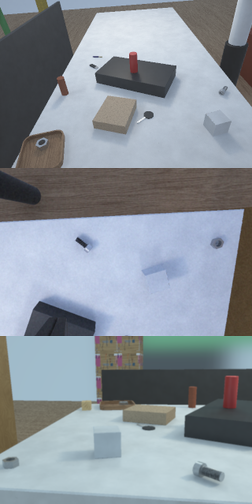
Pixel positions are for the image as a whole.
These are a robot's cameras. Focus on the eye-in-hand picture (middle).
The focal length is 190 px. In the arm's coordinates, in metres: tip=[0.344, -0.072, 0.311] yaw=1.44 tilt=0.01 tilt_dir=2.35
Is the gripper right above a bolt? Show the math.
Bolt: pixel (84, 245)
Spot straight below the gripper: (88, 251)
Error right in the picture ≈ -0.009 m
Error up in the picture ≈ 0.013 m
Picture right, in the arm's axes = (cos(yaw), sin(yaw)) = (cos(1.44), sin(1.44)) = (0.130, 0.991)
Picture up, in the arm's axes = (-sin(yaw), cos(yaw)) = (-0.991, 0.130)
Move = error right * picture right + error up * picture up = -0.009 * (0.130, 0.991) + 0.013 * (-0.991, 0.130) = (-0.014, -0.007) m
Target = tip + move = (0.344, -0.072) + (-0.014, -0.007) = (0.330, -0.079) m
Length of the move = sqrt((-0.014)^2 + (-0.007)^2) = 0.016 m
Lined up (within 0.02 m)? 0.016 < 0.02, so yes
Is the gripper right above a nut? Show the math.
Nut: pixel (219, 243)
Spot straight below the gripper: (88, 251)
Error right in the picture ≈ 0.262 m
Error up in the picture ≈ 0.006 m
Picture right, in the arm's axes = (cos(yaw), sin(yaw)) = (cos(1.44), sin(1.44)) = (0.130, 0.991)
Picture up, in the arm's axes = (-sin(yaw), cos(yaw)) = (-0.991, 0.130)
Move = error right * picture right + error up * picture up = 0.262 * (0.130, 0.991) + 0.006 * (-0.991, 0.130) = (0.028, 0.260) m
Target = tip + move = (0.344, -0.072) + (0.028, 0.260) = (0.372, 0.188) m
Length of the move = sqrt(0.028^2 + 0.260^2) = 0.262 m
Lined up (within 0.02 m)? 0.262 >= 0.02, so no
